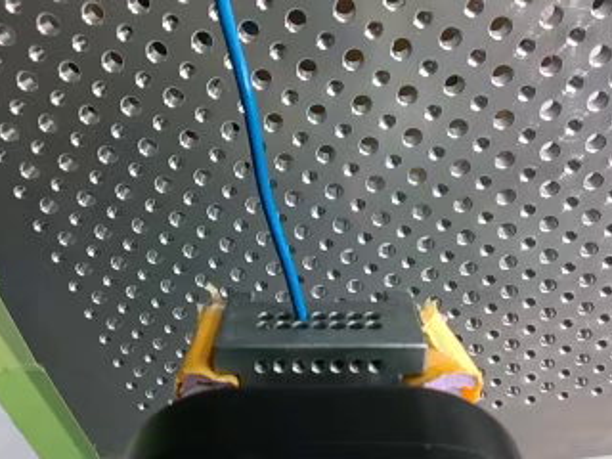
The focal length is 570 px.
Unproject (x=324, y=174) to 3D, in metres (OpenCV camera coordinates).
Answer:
(0.009, -0.026, 0.275)

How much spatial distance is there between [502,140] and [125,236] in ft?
0.623

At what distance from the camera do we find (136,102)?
0.856 ft

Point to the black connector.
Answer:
[322, 331]

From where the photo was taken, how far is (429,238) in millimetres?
294

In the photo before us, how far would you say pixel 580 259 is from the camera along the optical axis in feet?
0.976

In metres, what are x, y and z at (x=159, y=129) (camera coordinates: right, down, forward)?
(-0.067, -0.046, 0.265)

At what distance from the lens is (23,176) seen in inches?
10.99

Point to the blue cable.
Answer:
(259, 161)

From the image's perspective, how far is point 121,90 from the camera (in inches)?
10.02

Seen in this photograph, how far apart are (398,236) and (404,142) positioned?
0.167 feet

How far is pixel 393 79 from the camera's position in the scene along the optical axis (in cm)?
24.9

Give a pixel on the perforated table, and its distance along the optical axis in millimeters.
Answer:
(521, 144), 264 millimeters

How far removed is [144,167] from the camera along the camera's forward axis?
27.5 cm

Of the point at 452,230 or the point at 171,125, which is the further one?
the point at 452,230

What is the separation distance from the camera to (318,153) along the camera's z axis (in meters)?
0.271

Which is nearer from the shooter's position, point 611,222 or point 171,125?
point 171,125

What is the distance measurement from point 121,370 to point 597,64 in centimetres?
30.2

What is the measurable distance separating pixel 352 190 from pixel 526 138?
8.2 cm

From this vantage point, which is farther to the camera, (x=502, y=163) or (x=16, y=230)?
(x=16, y=230)
